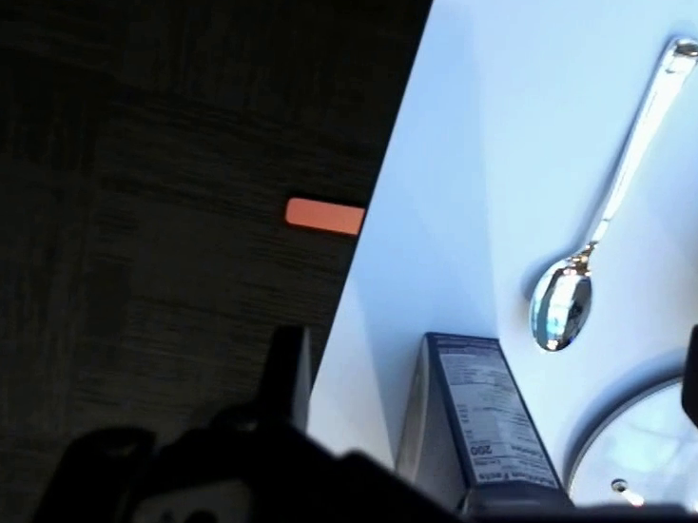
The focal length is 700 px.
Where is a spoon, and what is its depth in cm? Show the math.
Location: (562, 288)
Edge pixels: (539, 345), (692, 39)
Span in pixels = sqrt((692 - 539)^2 + (345 - 39)^2) = 342 px
Actual span ≈ 17.6 cm
Depth = focal length * actual span / span in pixels = 700 * 17.6 / 342 = 36.0 cm
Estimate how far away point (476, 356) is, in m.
0.379
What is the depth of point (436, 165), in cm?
35.8
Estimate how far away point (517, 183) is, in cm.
36.5
